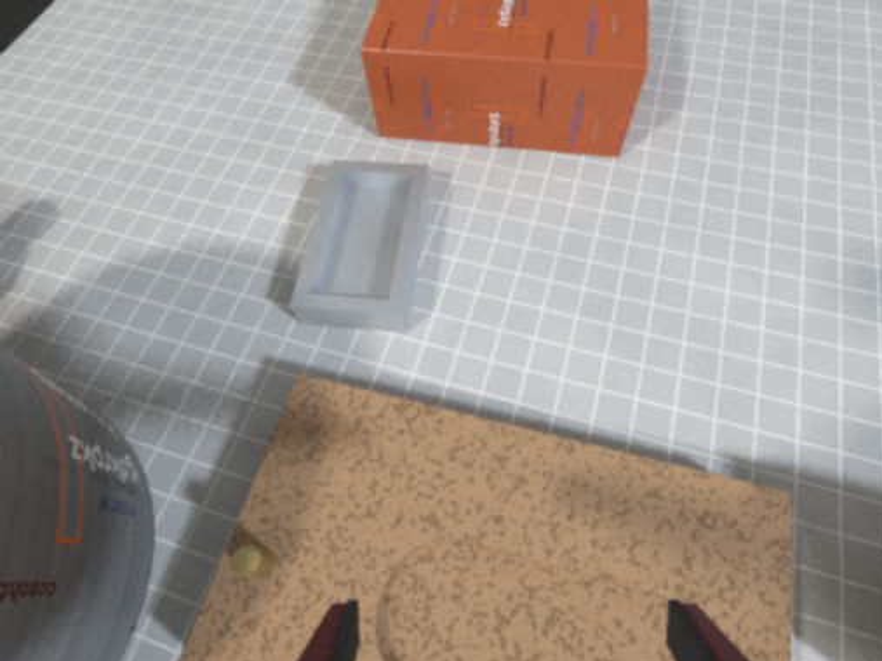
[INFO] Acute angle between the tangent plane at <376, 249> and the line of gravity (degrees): 90
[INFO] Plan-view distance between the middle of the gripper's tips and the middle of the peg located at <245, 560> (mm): 90
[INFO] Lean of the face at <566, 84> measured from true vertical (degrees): 0
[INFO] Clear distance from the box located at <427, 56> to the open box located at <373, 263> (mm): 37
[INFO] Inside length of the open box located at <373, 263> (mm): 79
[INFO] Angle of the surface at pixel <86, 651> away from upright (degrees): 7
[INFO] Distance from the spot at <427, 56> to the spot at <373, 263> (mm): 110
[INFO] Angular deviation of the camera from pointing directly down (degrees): 27
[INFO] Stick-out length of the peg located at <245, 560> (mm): 15
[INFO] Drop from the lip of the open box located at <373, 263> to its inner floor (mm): 12
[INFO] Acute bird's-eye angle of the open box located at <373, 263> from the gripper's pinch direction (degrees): 83
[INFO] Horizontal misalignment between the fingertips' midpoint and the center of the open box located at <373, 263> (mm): 184
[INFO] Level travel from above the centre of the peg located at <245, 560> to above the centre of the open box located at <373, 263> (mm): 161
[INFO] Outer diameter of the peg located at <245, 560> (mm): 10
